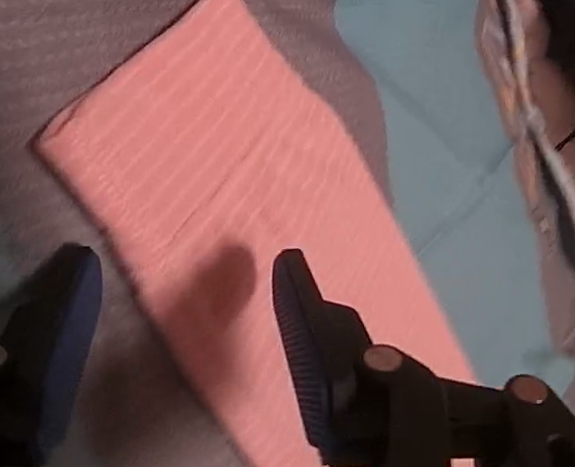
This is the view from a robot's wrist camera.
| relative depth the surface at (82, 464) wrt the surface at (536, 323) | -308 mm |
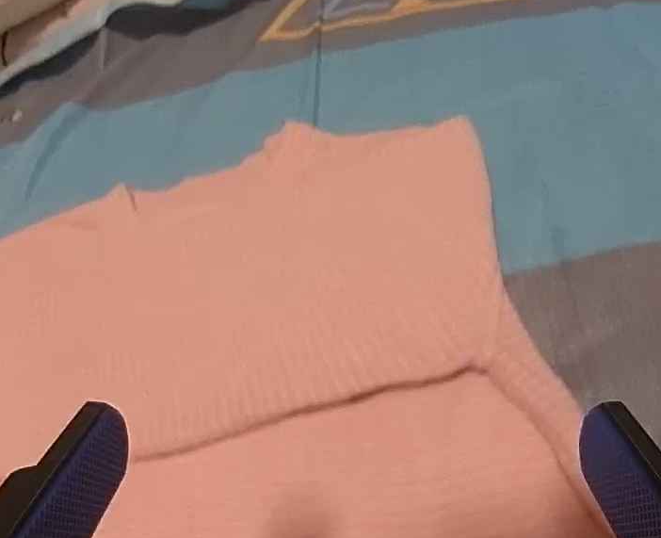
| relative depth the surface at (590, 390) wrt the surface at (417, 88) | -170 mm |
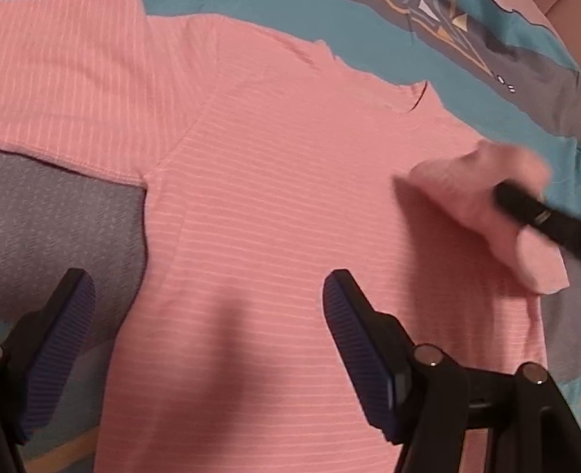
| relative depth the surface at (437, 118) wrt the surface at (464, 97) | -64 mm |
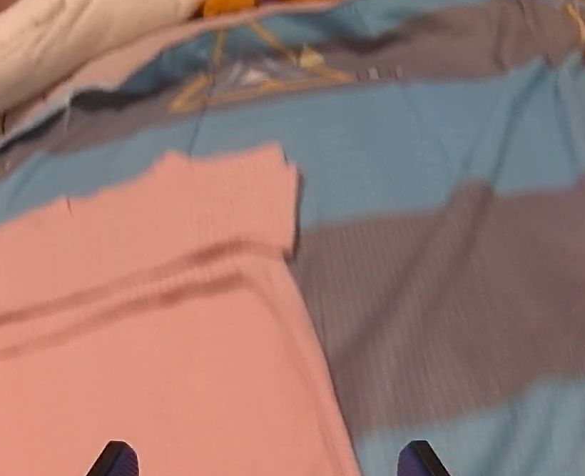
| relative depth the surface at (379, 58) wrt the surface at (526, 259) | 331 mm |
